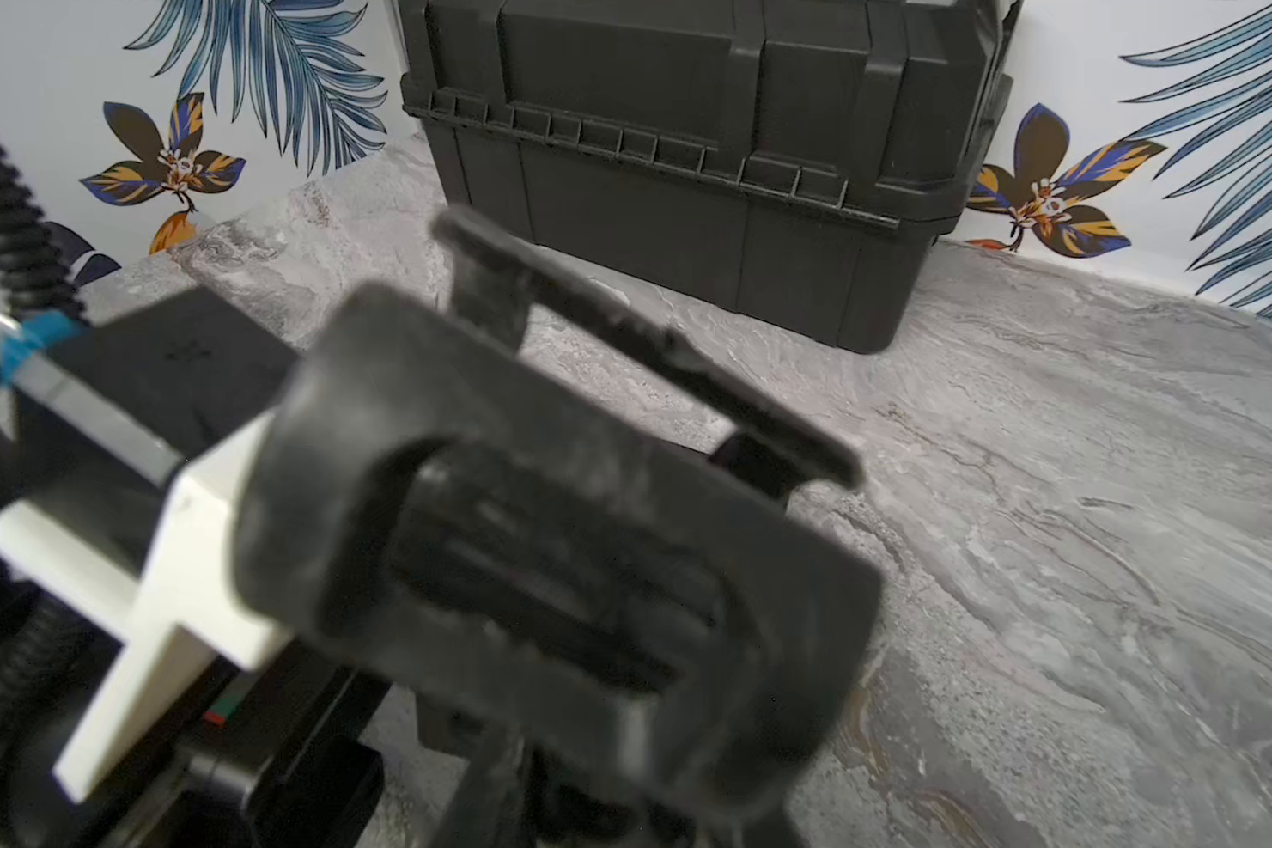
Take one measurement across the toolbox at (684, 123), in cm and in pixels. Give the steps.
True size ≈ 41.5 cm
Edges: (400, 88), (982, 160)
Size in the image = √((982 − 400)² + (160 − 88)²) = 586 px
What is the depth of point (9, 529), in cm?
8.9
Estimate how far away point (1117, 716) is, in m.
0.222
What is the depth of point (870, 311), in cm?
35.1
